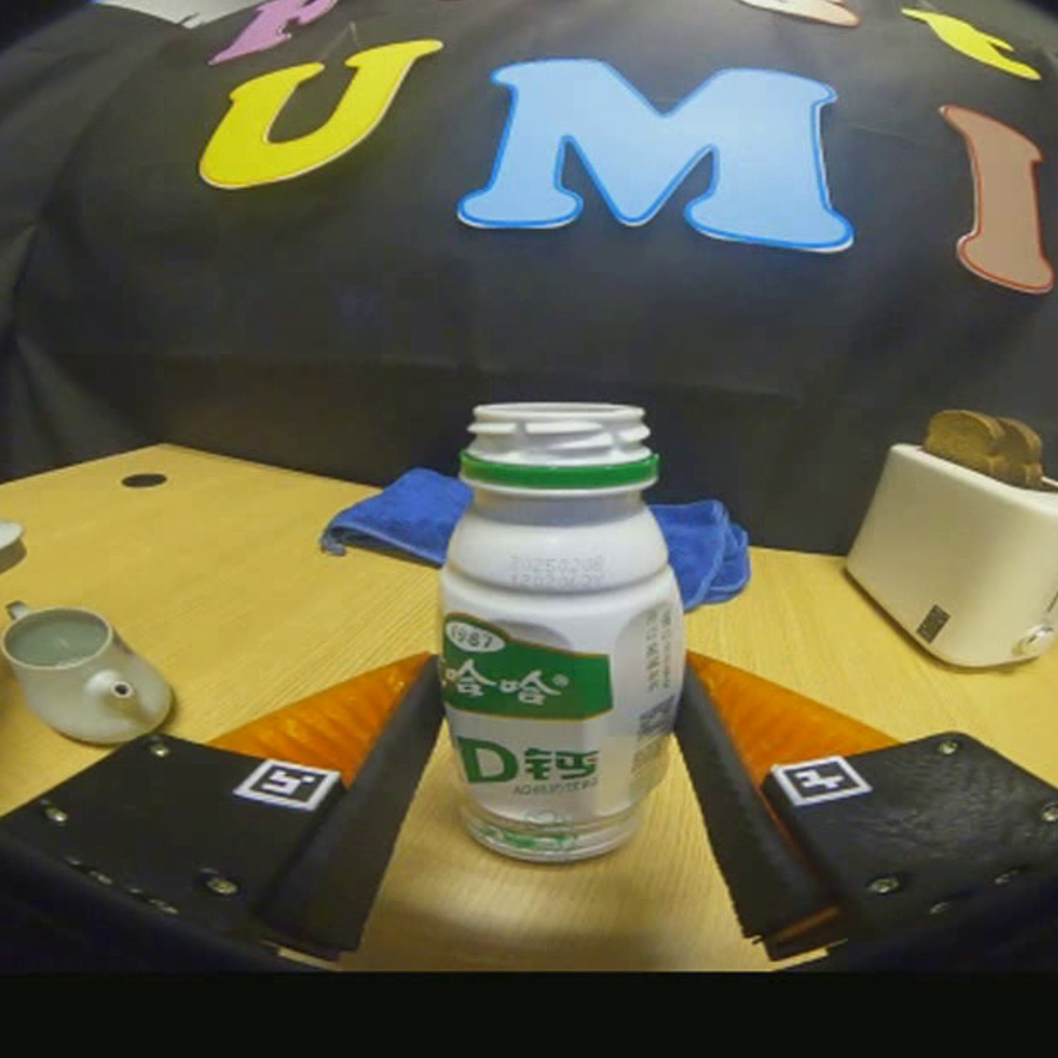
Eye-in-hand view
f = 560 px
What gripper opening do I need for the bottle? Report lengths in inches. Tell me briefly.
The real width of the bottle is roughly 2.2 inches.
